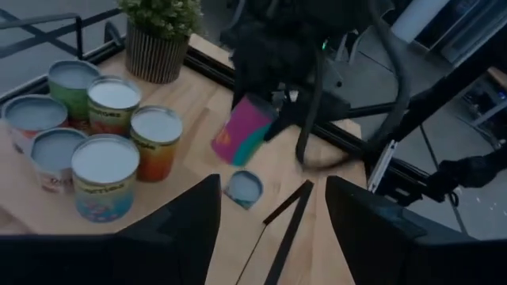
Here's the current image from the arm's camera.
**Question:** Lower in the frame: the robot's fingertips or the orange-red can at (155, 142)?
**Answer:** The robot's fingertips are lower in the frame.

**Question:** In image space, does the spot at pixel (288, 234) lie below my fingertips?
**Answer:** Yes.

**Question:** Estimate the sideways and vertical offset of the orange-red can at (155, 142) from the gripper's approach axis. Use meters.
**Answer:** In the gripper frame, pointing the fingers straight at the orange-red can at (155, 142) calls for a shift of 0.137 meters left and 0.053 meters down.

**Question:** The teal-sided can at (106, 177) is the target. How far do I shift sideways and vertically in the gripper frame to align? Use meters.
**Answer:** To center the teal-sided can at (106, 177) on the tool axis, the gripper moves 0.167 meters left and 0.068 meters down.

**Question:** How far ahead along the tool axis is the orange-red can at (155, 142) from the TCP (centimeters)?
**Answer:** Close to 21.0 centimeters.

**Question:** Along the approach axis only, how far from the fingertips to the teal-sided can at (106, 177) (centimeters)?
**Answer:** 14.3 centimeters along the approach axis.

